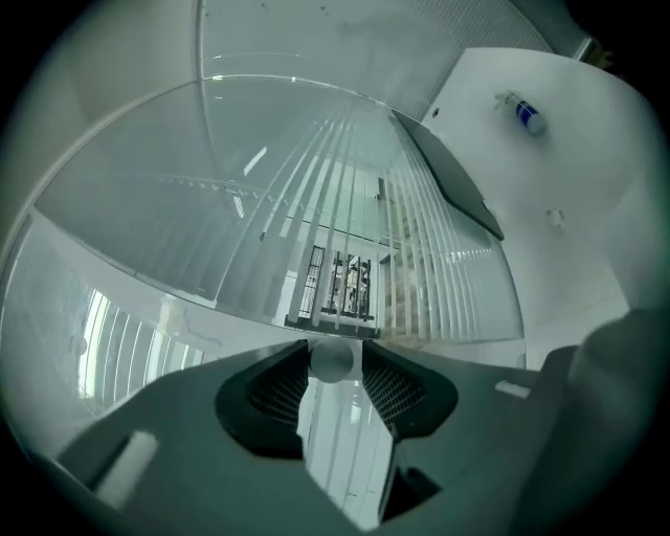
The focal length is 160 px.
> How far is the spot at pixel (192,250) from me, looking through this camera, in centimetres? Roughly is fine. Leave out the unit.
14
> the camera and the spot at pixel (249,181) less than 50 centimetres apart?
Yep
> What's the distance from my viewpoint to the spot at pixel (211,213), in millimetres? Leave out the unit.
167
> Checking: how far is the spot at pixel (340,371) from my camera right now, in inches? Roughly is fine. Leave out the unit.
4
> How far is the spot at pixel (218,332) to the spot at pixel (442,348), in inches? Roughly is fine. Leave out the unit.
9
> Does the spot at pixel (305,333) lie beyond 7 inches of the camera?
Nope
